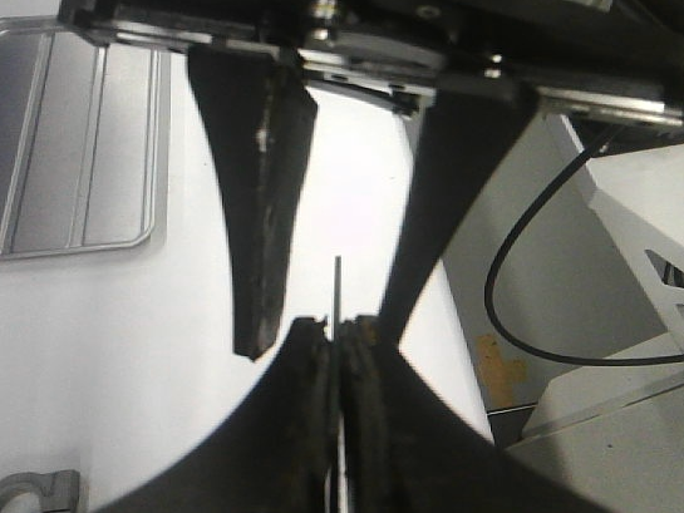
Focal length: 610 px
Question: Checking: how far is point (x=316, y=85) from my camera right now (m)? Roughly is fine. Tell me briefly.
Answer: The estimated depth of point (x=316, y=85) from the camera is 0.16 m.

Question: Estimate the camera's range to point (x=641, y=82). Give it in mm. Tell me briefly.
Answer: Measured from the camera, point (x=641, y=82) is 136 mm away.

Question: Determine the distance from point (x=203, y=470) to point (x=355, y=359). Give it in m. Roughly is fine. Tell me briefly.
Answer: Between point (x=203, y=470) and point (x=355, y=359), the distance is 0.04 m.

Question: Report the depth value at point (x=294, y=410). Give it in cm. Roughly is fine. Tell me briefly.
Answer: Seen from the camera, point (x=294, y=410) lies at a depth of 9 cm.

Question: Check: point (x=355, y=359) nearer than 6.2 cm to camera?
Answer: No.

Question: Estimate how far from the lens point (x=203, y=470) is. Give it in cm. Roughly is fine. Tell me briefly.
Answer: The camera is separated from point (x=203, y=470) by 7 cm.

